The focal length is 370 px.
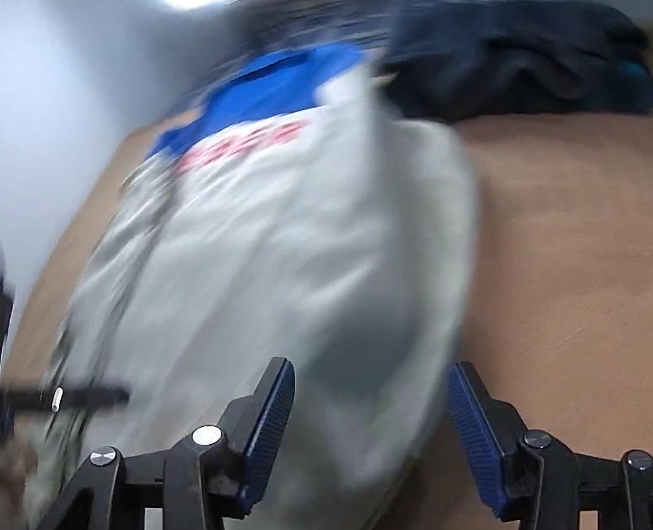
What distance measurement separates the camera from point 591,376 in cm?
16.7

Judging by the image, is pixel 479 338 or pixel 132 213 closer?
pixel 479 338

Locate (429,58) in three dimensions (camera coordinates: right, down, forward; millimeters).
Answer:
(103, -218, 329)

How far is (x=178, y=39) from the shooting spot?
80.9cm

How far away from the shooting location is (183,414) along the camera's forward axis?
247 millimetres

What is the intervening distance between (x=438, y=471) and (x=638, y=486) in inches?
5.66

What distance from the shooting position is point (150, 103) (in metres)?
0.77

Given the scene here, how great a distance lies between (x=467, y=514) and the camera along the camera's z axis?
0.499 feet

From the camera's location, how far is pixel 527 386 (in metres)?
0.18

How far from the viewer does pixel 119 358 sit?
0.30 metres

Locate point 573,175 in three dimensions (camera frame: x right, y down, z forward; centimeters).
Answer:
(20.5, -7.6, 24.8)

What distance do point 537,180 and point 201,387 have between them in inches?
12.40

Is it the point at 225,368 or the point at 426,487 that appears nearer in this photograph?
the point at 426,487

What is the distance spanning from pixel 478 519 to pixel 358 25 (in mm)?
894

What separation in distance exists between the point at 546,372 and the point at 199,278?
285mm

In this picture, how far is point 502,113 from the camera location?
318 millimetres

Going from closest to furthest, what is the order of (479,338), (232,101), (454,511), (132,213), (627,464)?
(627,464) < (454,511) < (479,338) < (132,213) < (232,101)

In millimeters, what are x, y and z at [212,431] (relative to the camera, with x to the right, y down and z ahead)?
(-28, 40, 79)

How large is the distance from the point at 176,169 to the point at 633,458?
1.730ft

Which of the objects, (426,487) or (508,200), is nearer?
(426,487)

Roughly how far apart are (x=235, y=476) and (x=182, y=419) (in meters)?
0.21

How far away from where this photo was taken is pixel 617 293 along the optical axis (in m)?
0.18

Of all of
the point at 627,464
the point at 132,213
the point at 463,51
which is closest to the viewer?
the point at 627,464
